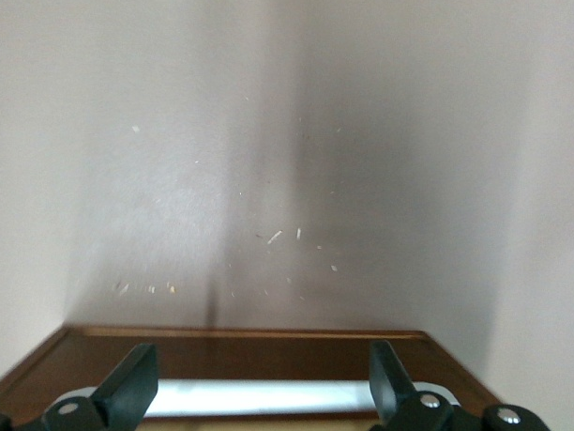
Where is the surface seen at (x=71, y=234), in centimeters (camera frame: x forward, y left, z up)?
(31.3, 18.6, -1.6)

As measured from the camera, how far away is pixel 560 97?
0.352 m

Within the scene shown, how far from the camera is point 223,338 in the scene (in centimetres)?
32.6

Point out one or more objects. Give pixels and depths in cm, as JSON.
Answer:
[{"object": "white handle", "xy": [265, 396], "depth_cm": 19.6}]

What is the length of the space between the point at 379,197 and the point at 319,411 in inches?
8.02

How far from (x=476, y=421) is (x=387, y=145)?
0.879ft

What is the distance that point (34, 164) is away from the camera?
0.990 feet

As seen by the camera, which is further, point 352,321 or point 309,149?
point 352,321

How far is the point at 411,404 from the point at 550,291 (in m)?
0.367

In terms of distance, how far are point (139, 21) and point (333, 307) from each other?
0.304 meters

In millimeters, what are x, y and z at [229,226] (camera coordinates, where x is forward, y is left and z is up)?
(329, 52, -10)

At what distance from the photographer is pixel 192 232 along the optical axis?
1.068ft

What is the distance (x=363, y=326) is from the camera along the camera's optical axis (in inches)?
14.12

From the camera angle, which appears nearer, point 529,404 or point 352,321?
point 352,321

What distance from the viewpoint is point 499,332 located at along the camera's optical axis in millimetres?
379

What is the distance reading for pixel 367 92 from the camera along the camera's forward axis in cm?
32.8

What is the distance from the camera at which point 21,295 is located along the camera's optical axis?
31.5 centimetres

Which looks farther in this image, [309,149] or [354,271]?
[354,271]
